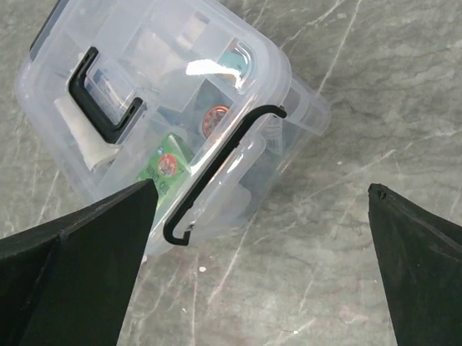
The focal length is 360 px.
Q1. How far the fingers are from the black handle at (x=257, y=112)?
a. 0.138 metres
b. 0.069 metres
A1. b.

